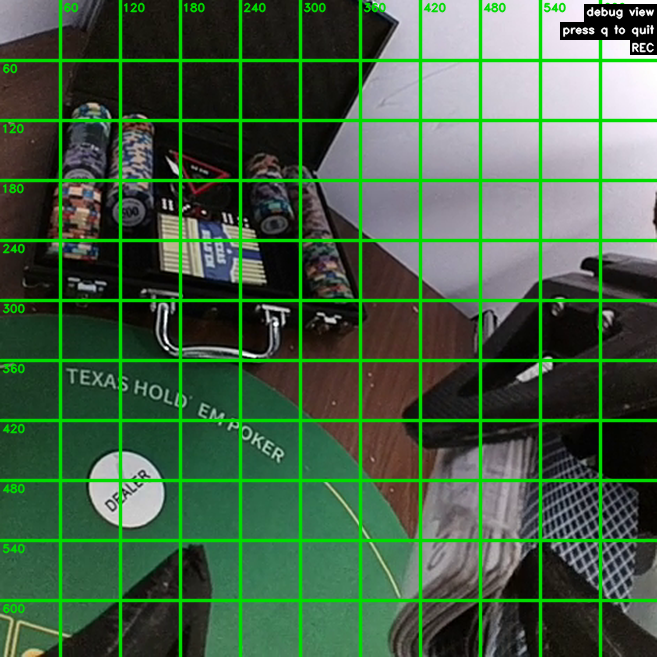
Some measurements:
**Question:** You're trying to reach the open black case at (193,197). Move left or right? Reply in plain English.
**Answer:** Easy: left.

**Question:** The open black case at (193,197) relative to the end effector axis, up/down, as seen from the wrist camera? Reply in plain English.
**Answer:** Moving 36 millimeters up aligns it.

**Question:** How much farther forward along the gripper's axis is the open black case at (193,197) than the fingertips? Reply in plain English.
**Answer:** 339 millimeters or so.

